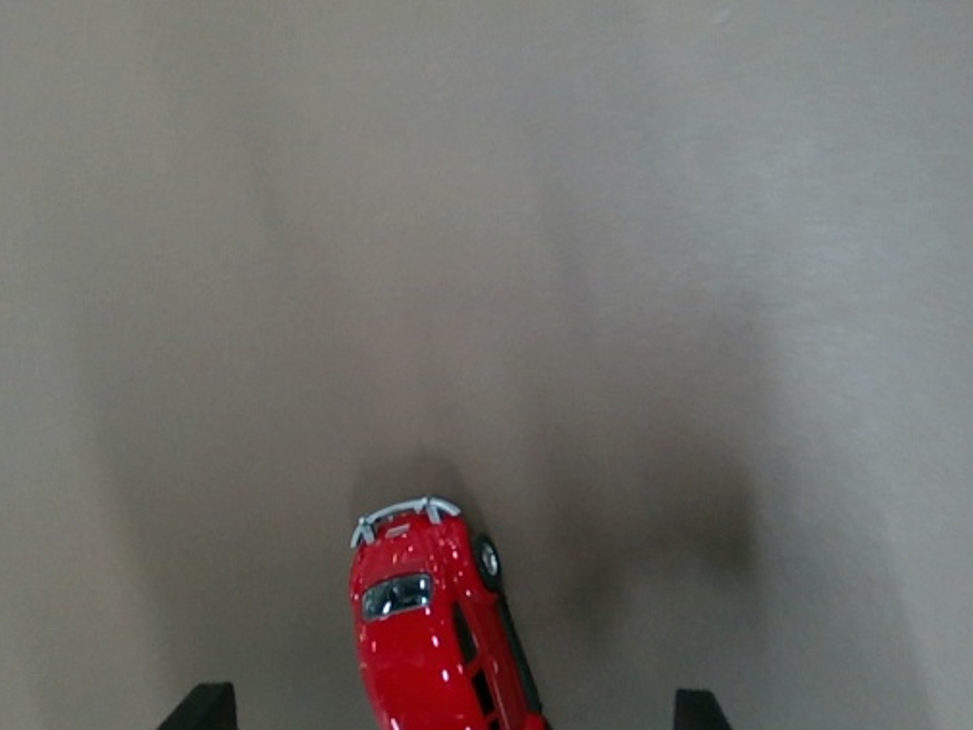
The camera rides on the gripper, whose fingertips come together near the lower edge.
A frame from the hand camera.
Q: Is the glossy red beetle toy at a distance of less than 3 cm from the tips of the gripper fingers?
A: nope
